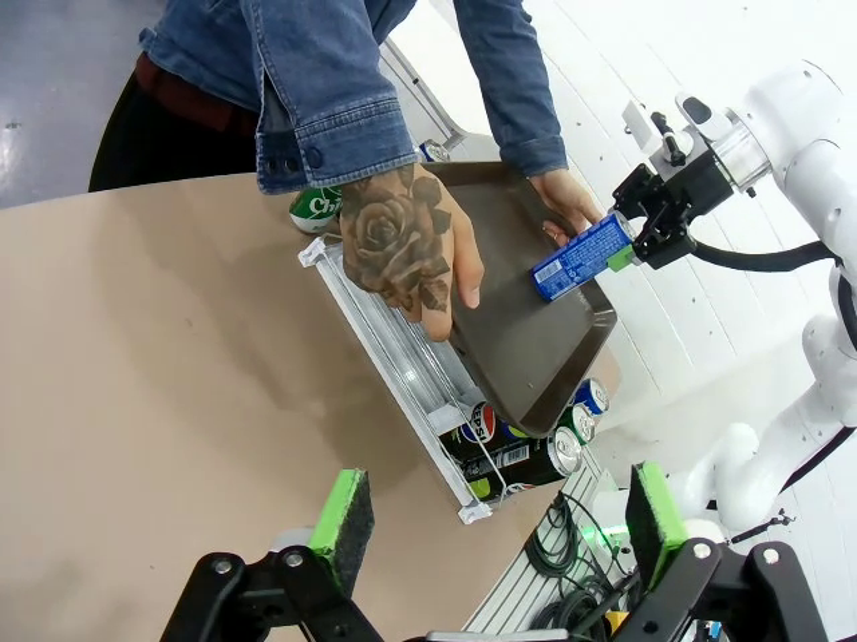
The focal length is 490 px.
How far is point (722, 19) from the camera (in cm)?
121.1
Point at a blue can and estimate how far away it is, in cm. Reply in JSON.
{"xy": [581, 260], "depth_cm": 54.2}
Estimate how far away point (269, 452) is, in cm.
42.4
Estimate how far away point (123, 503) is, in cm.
31.0
